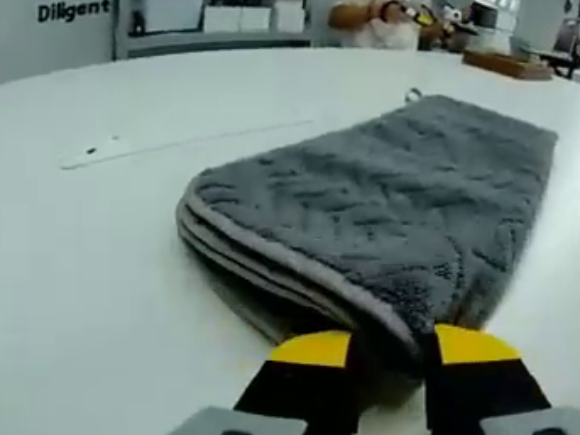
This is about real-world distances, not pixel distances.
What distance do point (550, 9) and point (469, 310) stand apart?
625.3cm

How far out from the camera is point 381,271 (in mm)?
130

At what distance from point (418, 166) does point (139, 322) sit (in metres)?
0.192

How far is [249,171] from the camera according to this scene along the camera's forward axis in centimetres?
21.1

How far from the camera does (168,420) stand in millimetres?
112

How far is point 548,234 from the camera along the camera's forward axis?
7.96 inches

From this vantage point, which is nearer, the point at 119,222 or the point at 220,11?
the point at 119,222

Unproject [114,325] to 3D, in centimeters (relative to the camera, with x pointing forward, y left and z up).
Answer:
(14.7, 8.4, -5.0)

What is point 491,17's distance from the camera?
3548mm

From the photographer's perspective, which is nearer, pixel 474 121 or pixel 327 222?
pixel 327 222

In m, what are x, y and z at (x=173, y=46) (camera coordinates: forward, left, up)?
(2.181, 0.865, 1.104)

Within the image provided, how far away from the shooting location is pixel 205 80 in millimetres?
558

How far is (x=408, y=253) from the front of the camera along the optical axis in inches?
5.66

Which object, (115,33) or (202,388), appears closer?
(202,388)

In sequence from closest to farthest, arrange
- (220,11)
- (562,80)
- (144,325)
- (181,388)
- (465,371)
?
(465,371)
(181,388)
(144,325)
(562,80)
(220,11)

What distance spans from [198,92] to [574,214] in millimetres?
482

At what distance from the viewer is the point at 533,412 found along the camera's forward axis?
57mm

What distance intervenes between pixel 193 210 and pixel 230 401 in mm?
93

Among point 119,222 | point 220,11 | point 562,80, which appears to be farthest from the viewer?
point 220,11

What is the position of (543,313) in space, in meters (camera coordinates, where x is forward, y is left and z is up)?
(0.145, -0.124, -0.054)

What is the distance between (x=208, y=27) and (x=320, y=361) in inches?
90.15

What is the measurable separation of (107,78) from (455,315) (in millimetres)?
693

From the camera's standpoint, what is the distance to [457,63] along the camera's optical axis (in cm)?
106.2
